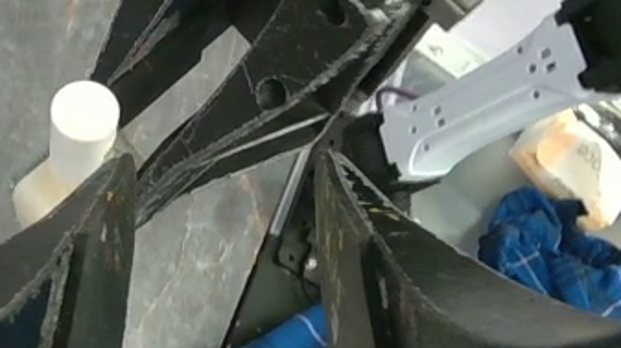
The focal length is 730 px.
### How much does the wrist need to advance for the fingertips to be even with the spot at [85, 122]? Answer in a sentence.
The approach-axis offset between the TCP and the spot at [85, 122] is 0.6 inches.

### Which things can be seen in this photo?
Black gripper fingers, an upright object on a grey surface, a robot arm, some crumpled cloth and a pale bag-like item are in view.

### To grab the spot at [85, 122], do I steer left or right? Answer in a sentence.
To line up with the spot at [85, 122], the gripper must shift left.

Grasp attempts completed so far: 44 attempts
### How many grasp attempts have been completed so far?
So far, 44 grasp attempts have been completed.

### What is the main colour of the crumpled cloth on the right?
Blue

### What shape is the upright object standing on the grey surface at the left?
A cylinder

